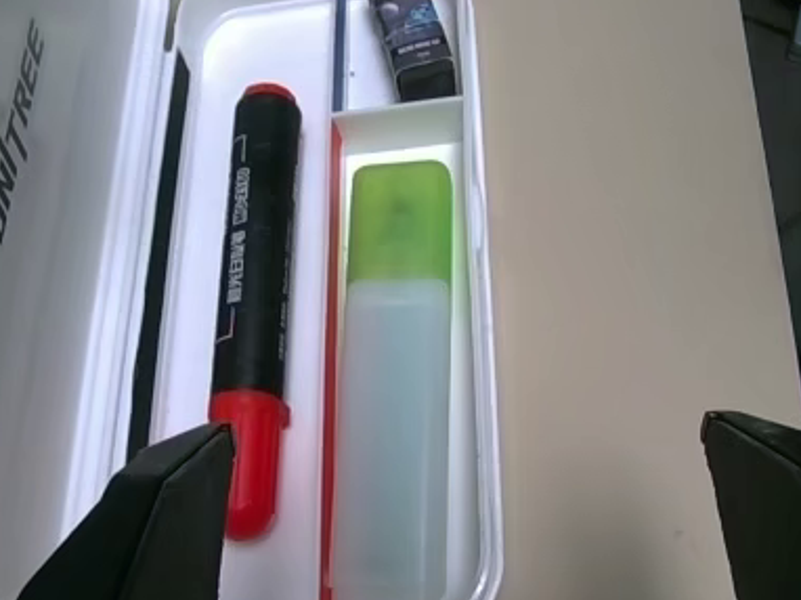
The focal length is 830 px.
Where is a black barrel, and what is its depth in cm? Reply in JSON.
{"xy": [250, 309], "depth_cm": 20.5}
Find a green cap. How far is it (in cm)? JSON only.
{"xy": [401, 225], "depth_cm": 21.5}
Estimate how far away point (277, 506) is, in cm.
19.6
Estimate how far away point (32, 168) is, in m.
0.169
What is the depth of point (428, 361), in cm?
20.3
